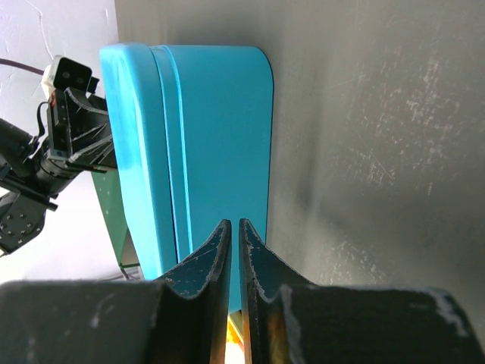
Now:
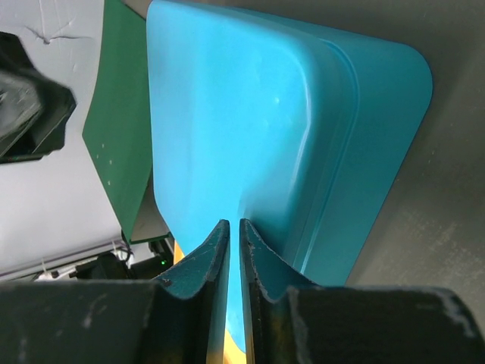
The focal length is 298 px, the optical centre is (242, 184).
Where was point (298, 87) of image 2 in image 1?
[136, 83]
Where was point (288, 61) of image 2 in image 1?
[132, 65]
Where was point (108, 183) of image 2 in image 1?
[107, 212]
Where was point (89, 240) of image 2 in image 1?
[101, 273]
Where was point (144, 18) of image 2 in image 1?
hidden
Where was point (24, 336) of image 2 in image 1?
on the gripper
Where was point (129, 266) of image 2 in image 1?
hidden
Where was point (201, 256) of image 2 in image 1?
on the gripper
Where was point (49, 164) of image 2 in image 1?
[63, 200]
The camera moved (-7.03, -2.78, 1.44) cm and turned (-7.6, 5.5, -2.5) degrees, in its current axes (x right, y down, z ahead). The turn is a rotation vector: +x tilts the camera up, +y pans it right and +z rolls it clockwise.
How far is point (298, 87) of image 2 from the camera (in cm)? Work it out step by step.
Match in image 1: (136, 83)
Lens distortion: small
Without the rotation = (136, 83) rotated by (7.6, -5.5, 2.5) degrees = (101, 25)
Shift in x = 101 − 298 = -197 px
Pixels from centre = 101 − 242 = -141 px
Depth = (focal length × move right − pixels from centre × move ahead) ÷ shift = (298 × (-7.03) − (-141) × 1.44) ÷ (-197) = (-2094.94 − (-203.04)) ÷ (-197) = -1891.9 ÷ (-197) = 9.6 cm
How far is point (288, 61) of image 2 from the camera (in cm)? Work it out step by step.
Match in image 1: (132, 65)
Lens distortion: small
Without the rotation = (132, 65) rotated by (7.6, -5.5, 2.5) degrees = (96, 4)
Shift in x = 96 − 288 = -192 px
Pixels from centre = 96 − 242 = -146 px
Depth = (focal length × move right − pixels from centre × move ahead) ÷ shift = (298 × (-7.03) − (-146) × 1.44) ÷ (-192) = (-2094.94 − (-210.24)) ÷ (-192) = -1884.7 ÷ (-192) = 9.8 cm
